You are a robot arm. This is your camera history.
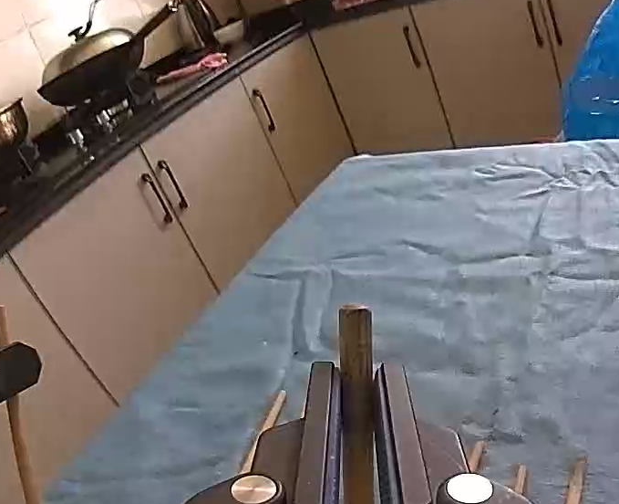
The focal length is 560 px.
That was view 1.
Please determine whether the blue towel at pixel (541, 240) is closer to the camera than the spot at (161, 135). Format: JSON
{"answer": true}

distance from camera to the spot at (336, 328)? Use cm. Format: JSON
{"answer_cm": 44.1}

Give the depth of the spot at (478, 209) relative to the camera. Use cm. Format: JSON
{"answer_cm": 50.2}

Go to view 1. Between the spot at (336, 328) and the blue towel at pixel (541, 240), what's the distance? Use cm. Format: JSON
{"answer_cm": 18.3}

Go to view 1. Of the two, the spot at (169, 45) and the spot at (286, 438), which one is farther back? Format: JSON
{"answer": "spot at (169, 45)"}

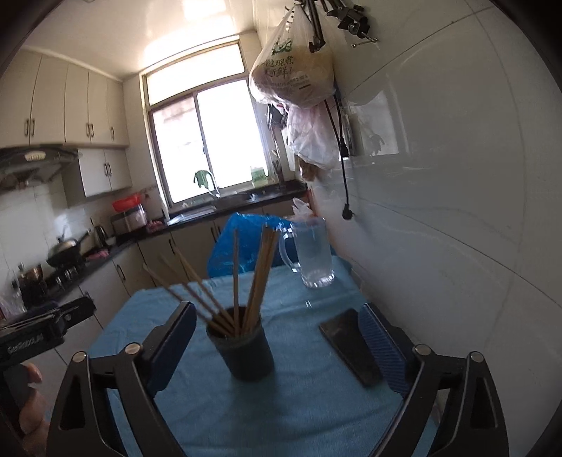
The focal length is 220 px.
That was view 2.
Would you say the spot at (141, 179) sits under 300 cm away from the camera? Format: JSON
{"answer": true}

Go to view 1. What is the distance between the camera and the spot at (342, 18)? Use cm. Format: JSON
{"answer_cm": 158.2}

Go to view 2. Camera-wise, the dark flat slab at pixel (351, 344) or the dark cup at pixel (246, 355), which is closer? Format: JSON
{"answer": "dark cup"}

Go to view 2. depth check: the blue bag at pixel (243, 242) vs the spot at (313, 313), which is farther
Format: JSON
{"answer": "blue bag at pixel (243, 242)"}

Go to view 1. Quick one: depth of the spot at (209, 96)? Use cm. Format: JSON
{"answer_cm": 135.0}

